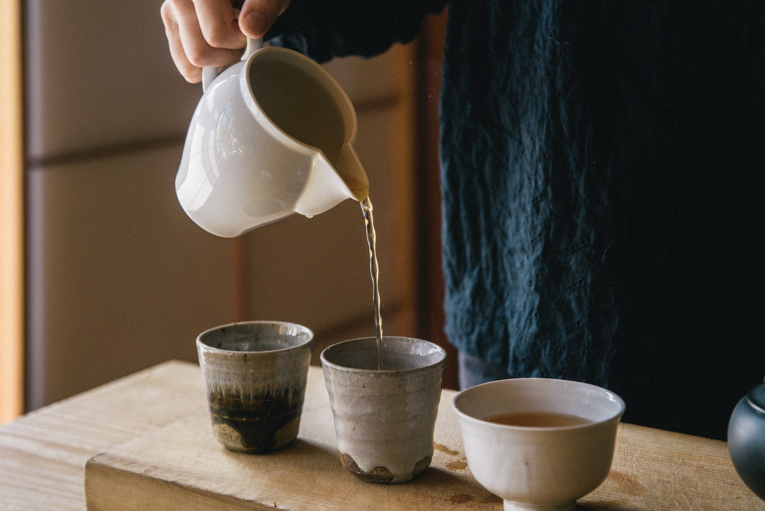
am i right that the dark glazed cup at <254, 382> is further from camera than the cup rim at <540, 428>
Yes.
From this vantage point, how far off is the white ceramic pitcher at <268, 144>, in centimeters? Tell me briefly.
Somewhere near 53.9 centimetres.
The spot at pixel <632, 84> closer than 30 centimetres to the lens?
No.
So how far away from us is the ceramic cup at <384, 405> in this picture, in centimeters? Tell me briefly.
That's 54.7 centimetres.
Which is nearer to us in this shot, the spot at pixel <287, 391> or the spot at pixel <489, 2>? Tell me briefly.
Going with the spot at pixel <287, 391>.
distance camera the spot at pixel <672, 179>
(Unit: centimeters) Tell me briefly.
The spot at pixel <672, 179> sits about 64.6 centimetres away.
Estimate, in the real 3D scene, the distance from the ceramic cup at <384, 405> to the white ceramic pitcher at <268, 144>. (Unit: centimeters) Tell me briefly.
Around 15.1 centimetres, point to point.
